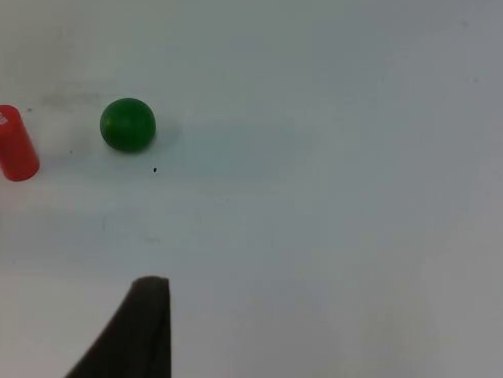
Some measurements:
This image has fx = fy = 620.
### If I want to set a napkin beside the ball on the side away from the cylinder near x=9, y=143, which side of the ball is that in the image, left or right?
Right.

### To push the cylinder near x=9, y=143 toward the ball, should I put my hand on the right or left side of the cylinder near x=9, y=143, as seen from the camera?
Left.

